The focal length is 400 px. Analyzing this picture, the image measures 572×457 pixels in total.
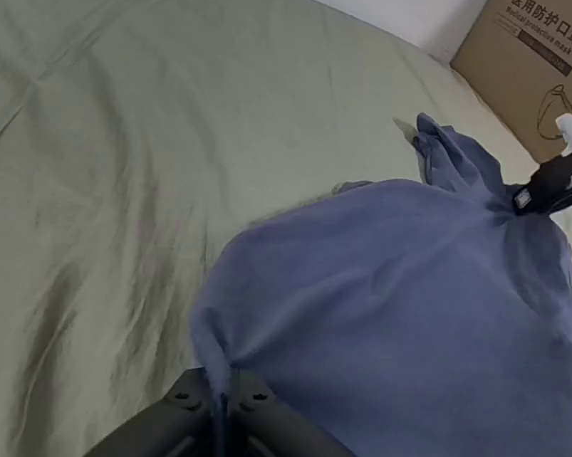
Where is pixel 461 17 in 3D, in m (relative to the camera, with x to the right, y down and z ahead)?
(0.551, -0.613, 1.043)

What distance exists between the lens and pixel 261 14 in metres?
0.623

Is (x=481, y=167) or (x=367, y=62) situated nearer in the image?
(x=481, y=167)

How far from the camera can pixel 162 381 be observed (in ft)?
0.554

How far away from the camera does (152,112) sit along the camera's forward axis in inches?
11.72

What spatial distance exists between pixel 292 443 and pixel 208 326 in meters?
0.096

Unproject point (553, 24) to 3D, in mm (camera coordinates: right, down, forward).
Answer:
(693, -482, 794)

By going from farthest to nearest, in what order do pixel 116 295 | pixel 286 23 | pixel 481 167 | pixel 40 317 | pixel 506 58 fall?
pixel 506 58, pixel 286 23, pixel 481 167, pixel 116 295, pixel 40 317

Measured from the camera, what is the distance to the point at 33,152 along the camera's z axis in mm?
217

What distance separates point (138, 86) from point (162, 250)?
0.175 metres

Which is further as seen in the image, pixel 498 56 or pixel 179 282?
pixel 498 56

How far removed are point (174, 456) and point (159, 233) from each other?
167mm

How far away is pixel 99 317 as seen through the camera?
0.571 ft

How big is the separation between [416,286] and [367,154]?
0.190 m

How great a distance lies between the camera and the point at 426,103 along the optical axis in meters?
0.650

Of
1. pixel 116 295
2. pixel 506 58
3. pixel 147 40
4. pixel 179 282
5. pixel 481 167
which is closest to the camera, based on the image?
pixel 116 295

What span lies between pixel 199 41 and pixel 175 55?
2.55 inches

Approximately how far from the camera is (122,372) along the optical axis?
16.3 centimetres

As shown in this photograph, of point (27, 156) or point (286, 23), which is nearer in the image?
point (27, 156)

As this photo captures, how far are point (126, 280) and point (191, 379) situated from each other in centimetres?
11.1

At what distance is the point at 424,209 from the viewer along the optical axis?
319mm

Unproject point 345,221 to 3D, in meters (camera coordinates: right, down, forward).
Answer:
(0.038, -0.005, 0.258)

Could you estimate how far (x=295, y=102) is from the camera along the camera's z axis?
0.419 meters
